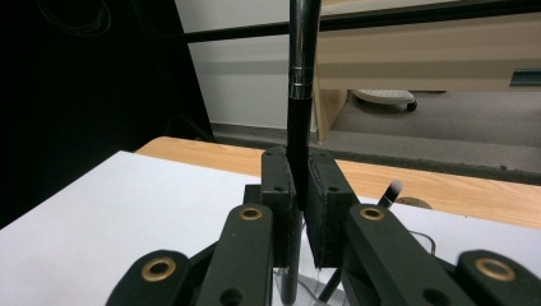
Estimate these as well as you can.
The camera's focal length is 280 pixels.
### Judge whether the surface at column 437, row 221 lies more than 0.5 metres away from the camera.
No.

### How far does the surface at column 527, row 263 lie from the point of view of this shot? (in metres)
0.249 metres.

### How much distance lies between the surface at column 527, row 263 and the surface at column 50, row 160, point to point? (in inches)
55.2 inches.

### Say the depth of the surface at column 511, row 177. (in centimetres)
114.9 centimetres.

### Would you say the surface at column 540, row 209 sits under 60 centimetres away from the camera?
Yes.

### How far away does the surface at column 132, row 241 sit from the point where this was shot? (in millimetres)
357 millimetres.

